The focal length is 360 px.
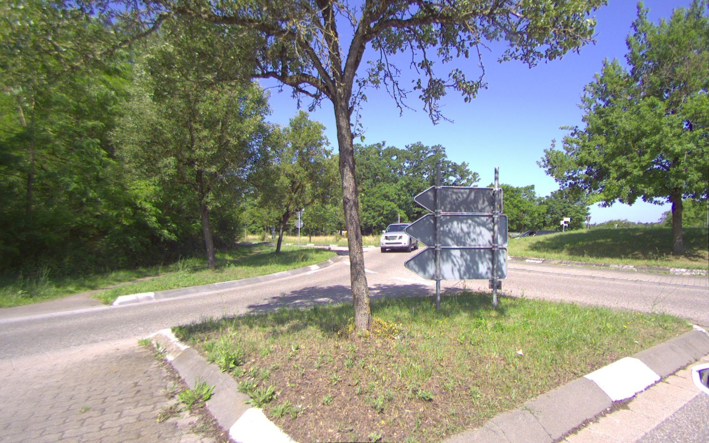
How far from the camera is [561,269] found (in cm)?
1174

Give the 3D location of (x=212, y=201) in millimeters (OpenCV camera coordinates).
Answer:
(-4602, -685, 11566)

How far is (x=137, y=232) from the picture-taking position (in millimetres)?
14646

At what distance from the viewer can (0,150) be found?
12.0 metres

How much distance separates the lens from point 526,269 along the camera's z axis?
12.4m

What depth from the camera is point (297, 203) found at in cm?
1891

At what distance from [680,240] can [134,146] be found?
1950 cm

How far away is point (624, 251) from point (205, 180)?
15.9 m

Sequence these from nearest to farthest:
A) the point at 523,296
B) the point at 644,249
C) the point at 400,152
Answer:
the point at 523,296
the point at 644,249
the point at 400,152

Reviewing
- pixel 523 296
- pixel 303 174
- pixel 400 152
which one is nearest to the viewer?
pixel 523 296

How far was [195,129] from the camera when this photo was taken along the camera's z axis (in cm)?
1133

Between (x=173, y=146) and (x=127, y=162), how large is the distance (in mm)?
1468

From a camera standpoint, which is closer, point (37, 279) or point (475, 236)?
point (475, 236)

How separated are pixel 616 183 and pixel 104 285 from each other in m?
16.5

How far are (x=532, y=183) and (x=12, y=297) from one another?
189 feet

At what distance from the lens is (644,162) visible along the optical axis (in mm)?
12161

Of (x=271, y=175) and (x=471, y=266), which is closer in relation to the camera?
(x=471, y=266)

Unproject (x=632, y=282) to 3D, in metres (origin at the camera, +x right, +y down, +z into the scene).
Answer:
(7.13, 1.46, 9.43)

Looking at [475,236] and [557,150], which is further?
[557,150]

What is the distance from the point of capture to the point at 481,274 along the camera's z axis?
19.3ft

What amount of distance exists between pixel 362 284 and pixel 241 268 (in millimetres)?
5015

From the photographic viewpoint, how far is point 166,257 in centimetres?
1668

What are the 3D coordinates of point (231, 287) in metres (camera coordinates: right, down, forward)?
(-3.28, 1.58, 9.50)
